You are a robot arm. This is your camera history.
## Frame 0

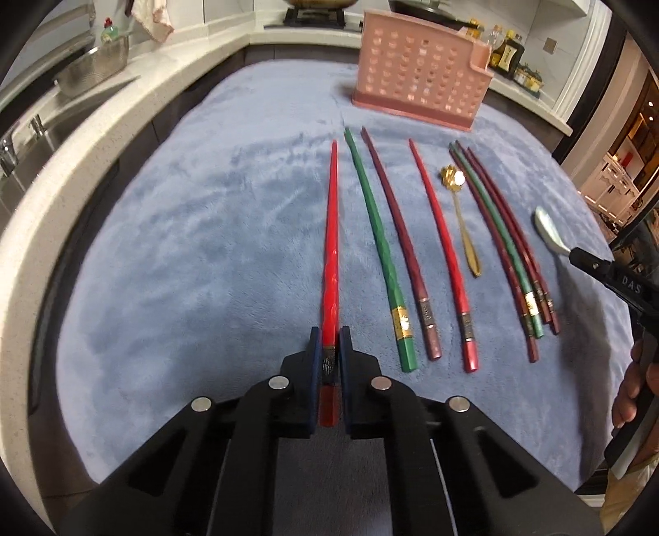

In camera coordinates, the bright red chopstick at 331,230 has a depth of 171 millimeters.
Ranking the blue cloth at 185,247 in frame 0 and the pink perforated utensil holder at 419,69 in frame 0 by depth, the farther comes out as the pink perforated utensil holder.
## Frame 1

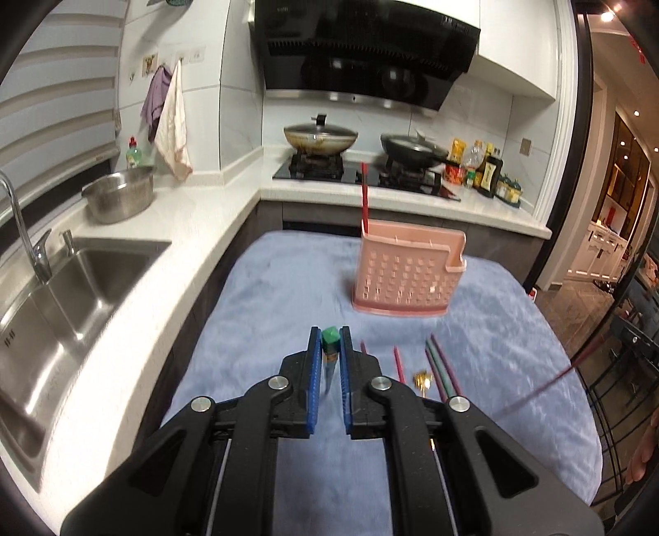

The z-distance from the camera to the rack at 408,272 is 386 millimeters.
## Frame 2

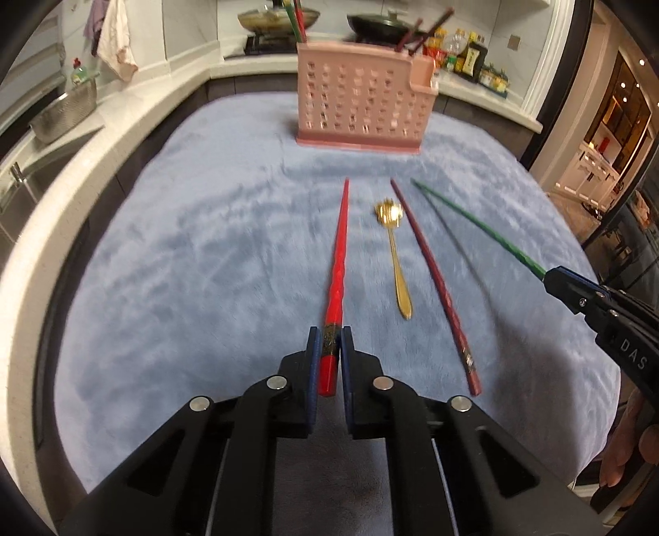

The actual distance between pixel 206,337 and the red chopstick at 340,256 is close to 118 millimeters.
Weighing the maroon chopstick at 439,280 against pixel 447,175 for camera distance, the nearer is the maroon chopstick at 439,280.
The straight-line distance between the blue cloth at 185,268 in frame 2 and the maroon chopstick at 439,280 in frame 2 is 218 millimeters.
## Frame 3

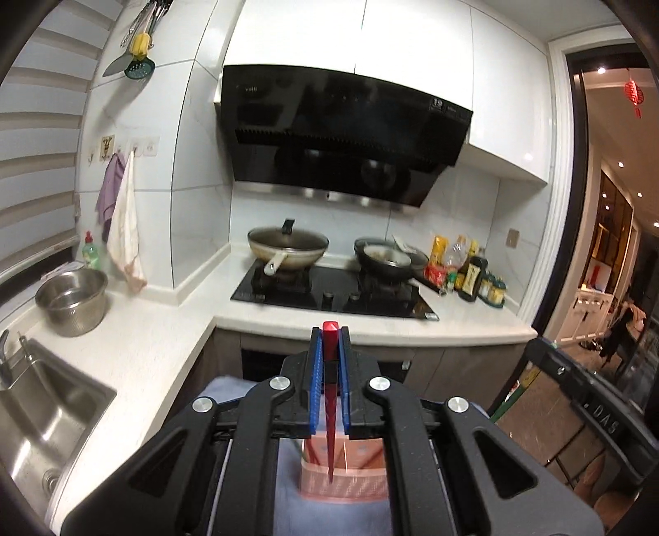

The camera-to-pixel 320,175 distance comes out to 1035 millimeters.
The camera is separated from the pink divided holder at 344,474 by 244 millimeters.
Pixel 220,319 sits 703 millimeters from the camera.
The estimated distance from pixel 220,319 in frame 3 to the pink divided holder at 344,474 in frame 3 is 586 millimeters.
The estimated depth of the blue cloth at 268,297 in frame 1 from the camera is 445 millimeters.
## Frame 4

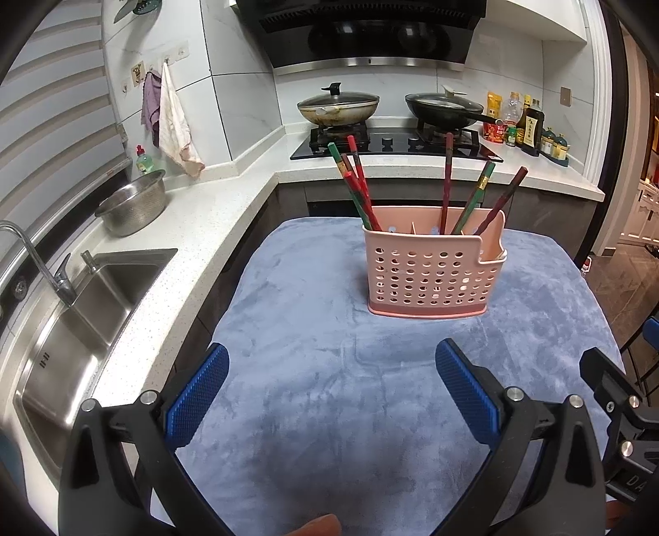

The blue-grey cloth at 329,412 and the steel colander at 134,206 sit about 696 millimeters from each other.
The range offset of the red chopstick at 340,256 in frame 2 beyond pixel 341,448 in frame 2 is 65 millimeters.
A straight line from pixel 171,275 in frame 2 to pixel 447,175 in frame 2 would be 341 millimeters long.
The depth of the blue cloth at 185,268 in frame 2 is 189 millimeters.
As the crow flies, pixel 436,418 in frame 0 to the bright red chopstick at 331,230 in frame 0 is 134 millimeters.
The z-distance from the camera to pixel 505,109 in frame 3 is 691 millimeters.
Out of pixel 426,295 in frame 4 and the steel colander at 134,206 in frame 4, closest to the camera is pixel 426,295 in frame 4.
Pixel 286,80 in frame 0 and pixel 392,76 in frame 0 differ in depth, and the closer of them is pixel 392,76 in frame 0.
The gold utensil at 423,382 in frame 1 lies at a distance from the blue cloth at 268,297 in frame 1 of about 296 millimeters.
